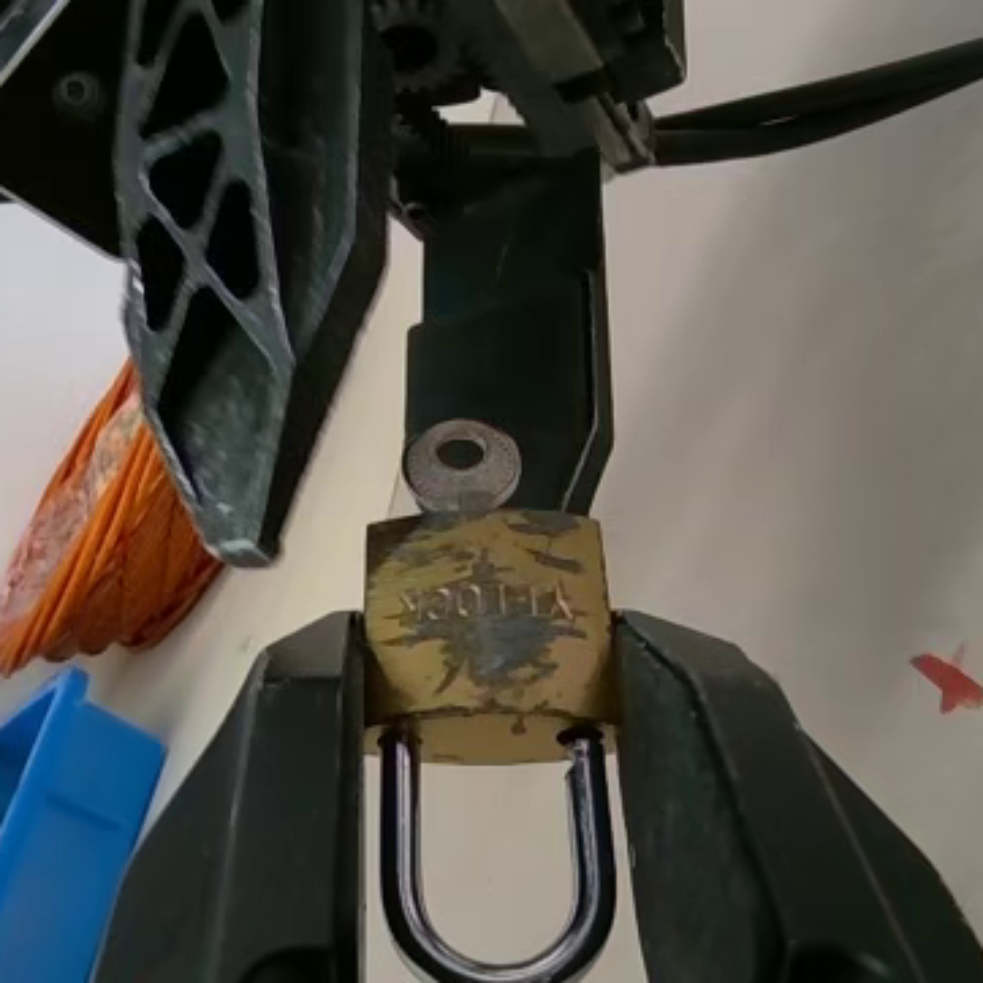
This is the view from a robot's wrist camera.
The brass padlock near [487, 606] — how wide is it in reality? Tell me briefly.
The brass padlock near [487, 606] is roughly 2.2 cm across.
